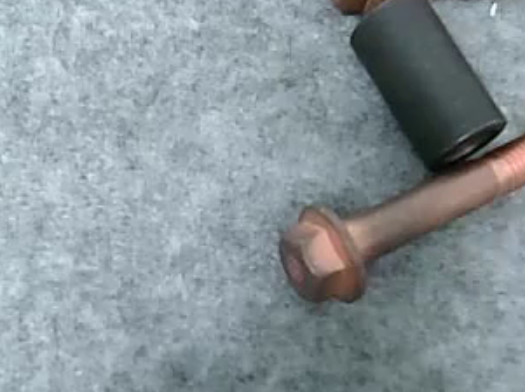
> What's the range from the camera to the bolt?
approximately 15.8cm
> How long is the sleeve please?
approximately 3.6cm
